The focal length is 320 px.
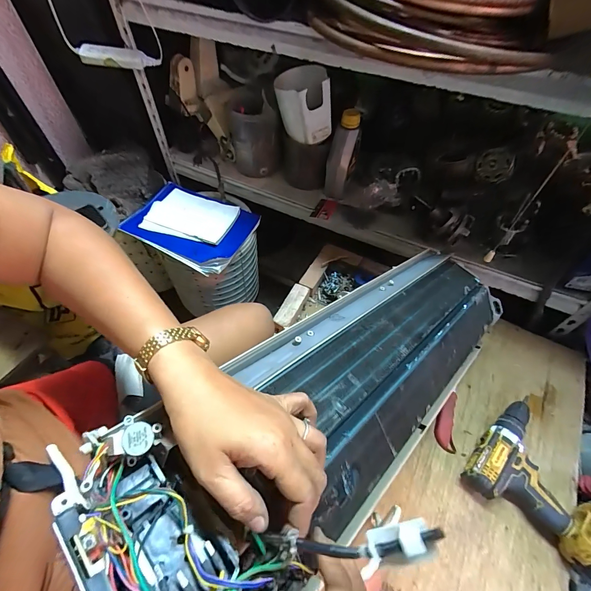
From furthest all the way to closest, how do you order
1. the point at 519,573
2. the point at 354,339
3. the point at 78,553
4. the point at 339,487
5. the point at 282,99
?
1. the point at 282,99
2. the point at 519,573
3. the point at 354,339
4. the point at 339,487
5. the point at 78,553

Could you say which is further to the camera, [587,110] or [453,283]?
[453,283]

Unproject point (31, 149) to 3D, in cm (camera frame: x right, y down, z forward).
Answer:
(-74.5, -41.2, 90.5)

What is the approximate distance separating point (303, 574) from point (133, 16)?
37.86 inches

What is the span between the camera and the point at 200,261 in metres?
0.79

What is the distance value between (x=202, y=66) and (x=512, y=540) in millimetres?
1207

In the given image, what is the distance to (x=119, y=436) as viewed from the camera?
0.24 meters

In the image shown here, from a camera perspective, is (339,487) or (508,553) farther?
(508,553)

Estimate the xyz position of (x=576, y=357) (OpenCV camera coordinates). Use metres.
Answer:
(0.616, 0.137, 0.702)

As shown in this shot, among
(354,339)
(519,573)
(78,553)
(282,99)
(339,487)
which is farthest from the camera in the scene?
(282,99)

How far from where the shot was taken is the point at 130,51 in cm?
70.7

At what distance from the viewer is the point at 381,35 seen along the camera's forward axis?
0.43 m

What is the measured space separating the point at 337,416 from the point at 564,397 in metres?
0.61

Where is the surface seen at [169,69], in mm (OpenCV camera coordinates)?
(-335, -601, 853)

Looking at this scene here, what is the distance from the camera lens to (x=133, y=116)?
2.840 ft

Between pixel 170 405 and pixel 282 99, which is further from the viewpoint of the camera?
pixel 282 99

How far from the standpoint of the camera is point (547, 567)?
49.2cm

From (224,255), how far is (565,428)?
799mm

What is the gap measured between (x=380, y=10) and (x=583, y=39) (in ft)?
0.81

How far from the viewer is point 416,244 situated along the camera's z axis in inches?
30.38

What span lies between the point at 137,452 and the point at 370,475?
0.22 meters

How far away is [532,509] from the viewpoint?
1.681 feet

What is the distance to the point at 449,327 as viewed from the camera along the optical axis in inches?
19.52
